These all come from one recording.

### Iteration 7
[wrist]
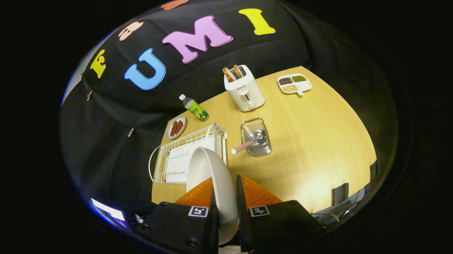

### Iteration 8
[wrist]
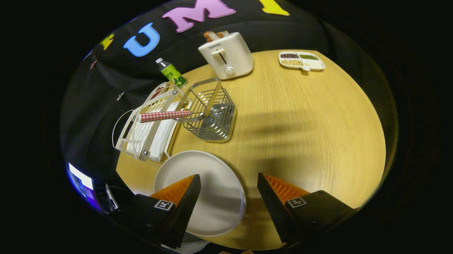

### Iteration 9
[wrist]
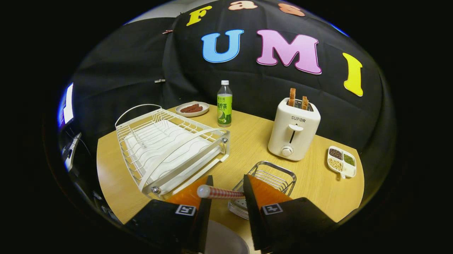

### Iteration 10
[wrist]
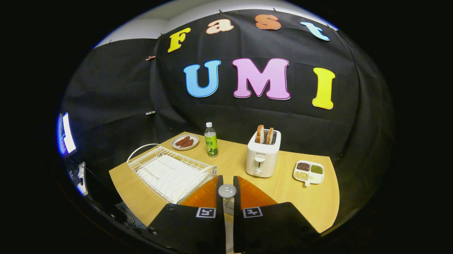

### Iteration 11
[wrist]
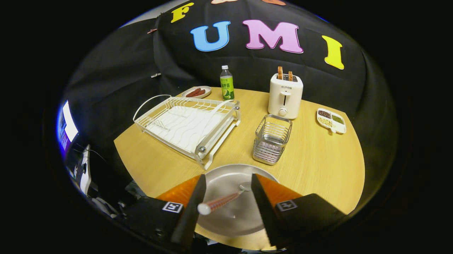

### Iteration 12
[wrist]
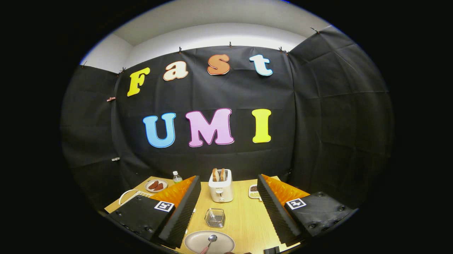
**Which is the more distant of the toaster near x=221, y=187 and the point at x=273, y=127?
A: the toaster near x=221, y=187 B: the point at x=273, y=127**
B: the point at x=273, y=127

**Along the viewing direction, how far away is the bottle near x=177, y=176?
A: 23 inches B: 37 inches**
A: 23 inches

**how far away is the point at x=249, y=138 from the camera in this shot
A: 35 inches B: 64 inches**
A: 35 inches

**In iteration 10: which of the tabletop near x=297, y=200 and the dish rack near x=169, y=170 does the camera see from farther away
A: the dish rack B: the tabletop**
A: the dish rack

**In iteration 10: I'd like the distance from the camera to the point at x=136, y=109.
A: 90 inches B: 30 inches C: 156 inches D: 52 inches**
B: 30 inches

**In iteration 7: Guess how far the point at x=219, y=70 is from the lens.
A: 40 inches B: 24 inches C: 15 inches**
B: 24 inches

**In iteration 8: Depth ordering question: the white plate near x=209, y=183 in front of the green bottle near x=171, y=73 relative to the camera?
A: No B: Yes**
B: Yes

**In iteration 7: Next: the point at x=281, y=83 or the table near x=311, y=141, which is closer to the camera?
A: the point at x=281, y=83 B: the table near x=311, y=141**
B: the table near x=311, y=141

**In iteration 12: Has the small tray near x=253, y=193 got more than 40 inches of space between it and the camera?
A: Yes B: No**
B: No

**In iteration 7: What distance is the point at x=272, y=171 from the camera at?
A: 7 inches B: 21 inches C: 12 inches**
C: 12 inches

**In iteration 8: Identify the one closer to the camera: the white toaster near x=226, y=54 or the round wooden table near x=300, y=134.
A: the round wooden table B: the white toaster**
A: the round wooden table

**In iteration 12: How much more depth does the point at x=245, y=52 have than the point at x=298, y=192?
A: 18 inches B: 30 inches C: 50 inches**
B: 30 inches

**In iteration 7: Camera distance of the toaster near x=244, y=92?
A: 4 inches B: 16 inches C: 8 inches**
B: 16 inches

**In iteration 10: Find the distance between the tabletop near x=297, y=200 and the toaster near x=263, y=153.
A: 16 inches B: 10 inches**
B: 10 inches

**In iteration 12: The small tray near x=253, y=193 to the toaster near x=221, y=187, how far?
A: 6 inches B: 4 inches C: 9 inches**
C: 9 inches

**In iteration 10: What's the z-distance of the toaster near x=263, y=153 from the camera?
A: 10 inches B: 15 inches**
B: 15 inches

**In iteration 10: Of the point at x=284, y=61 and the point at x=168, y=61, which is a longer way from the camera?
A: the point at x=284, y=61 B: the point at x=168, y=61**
B: the point at x=168, y=61

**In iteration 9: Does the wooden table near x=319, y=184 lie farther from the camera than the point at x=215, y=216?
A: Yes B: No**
A: Yes

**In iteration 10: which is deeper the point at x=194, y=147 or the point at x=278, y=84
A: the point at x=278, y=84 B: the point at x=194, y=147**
B: the point at x=194, y=147

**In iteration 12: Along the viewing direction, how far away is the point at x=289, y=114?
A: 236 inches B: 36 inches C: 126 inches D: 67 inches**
B: 36 inches

